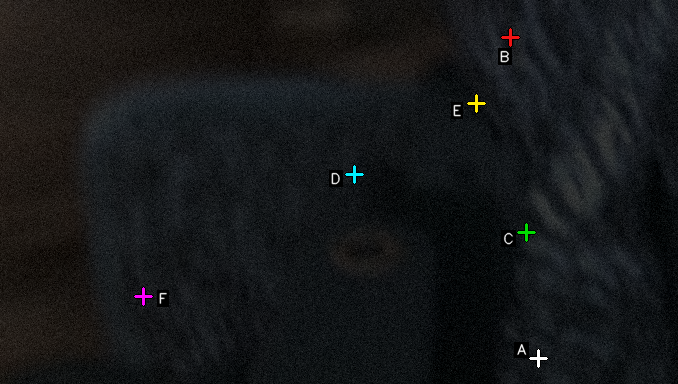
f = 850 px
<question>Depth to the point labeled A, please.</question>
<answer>3 inches</answer>
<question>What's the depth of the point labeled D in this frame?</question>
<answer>4 inches</answer>
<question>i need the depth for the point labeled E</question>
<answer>4 inches</answer>
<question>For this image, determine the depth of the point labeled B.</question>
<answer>4 inches</answer>
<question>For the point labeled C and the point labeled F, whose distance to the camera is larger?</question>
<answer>the point labeled F</answer>
